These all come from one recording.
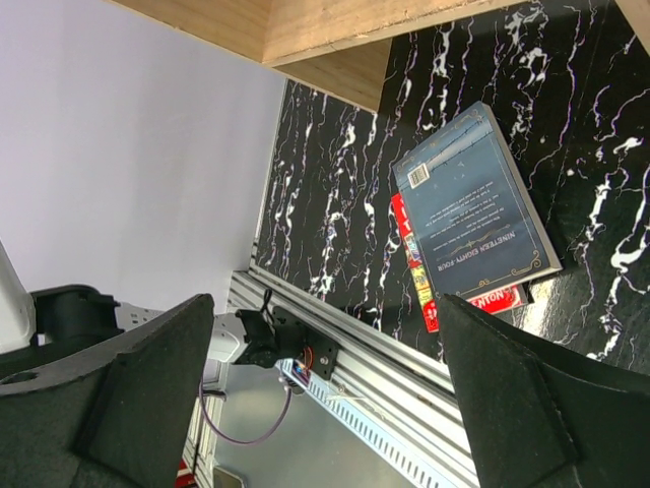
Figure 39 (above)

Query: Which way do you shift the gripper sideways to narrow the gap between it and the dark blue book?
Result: right
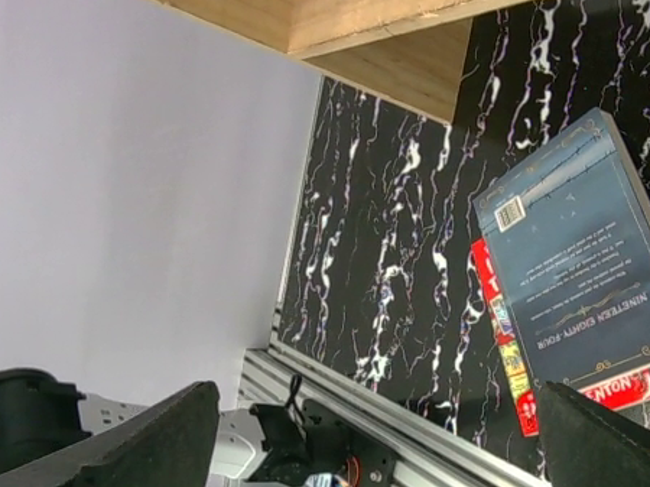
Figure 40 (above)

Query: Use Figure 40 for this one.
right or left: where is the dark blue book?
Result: right
